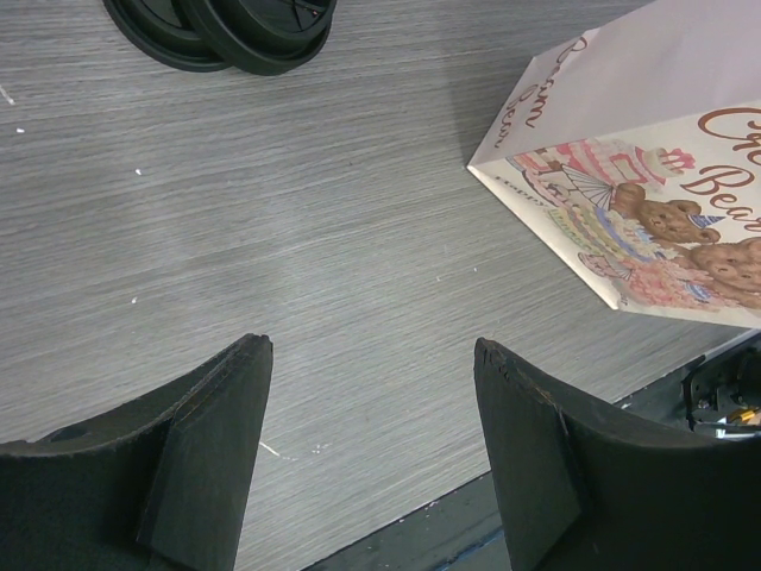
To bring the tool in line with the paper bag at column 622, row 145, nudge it right.
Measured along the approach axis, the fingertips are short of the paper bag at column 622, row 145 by 0.13 m.
